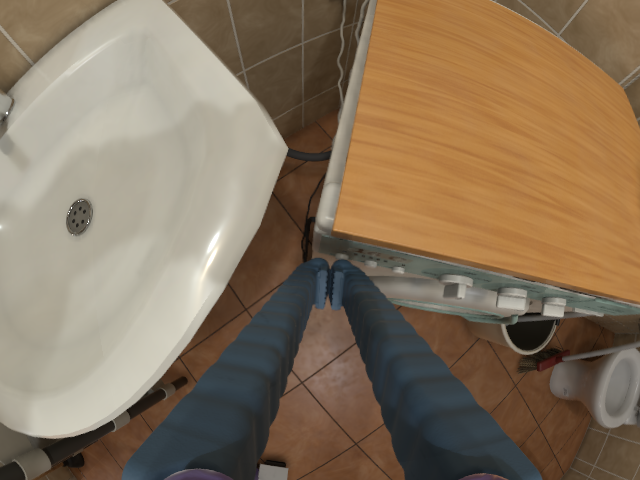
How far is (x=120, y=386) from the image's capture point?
0.602ft

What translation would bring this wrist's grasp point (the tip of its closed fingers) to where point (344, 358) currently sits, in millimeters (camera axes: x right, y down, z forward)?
(80, 390, 699)

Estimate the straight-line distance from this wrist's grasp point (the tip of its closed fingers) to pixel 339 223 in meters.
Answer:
0.111

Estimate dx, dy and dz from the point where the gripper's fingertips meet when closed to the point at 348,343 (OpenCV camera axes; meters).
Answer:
(0.095, 0.335, 0.712)

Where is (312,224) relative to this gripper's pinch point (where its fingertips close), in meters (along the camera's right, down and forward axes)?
(-0.038, -0.103, 0.800)

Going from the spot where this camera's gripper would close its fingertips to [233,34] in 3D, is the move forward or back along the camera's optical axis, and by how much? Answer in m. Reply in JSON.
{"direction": "forward", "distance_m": 0.253}

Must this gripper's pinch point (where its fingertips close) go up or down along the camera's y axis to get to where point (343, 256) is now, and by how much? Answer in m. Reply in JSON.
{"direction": "up", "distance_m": 0.027}

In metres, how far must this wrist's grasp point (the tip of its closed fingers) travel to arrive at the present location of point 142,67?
0.402

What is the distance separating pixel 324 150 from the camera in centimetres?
117.0

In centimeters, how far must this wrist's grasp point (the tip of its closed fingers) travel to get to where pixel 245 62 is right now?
67.1

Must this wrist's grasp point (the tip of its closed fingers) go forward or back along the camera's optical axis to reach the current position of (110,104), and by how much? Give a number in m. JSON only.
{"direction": "forward", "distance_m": 0.034}

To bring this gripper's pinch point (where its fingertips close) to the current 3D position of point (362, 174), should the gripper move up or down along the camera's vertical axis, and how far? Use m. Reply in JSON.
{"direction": "up", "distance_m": 0.094}

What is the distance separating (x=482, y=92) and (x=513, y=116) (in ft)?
0.139

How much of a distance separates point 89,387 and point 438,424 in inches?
11.06

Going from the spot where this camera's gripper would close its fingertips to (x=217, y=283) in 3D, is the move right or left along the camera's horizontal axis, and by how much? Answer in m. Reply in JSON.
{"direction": "left", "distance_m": 0.087}

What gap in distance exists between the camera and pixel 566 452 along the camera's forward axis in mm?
893

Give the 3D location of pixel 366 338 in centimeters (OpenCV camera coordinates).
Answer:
(2.6, 5.6, 15.6)

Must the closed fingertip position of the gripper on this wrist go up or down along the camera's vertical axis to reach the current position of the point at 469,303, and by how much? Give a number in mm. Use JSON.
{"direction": "down", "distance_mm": 59}

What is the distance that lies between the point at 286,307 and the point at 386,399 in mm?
77

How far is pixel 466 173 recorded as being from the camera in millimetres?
220
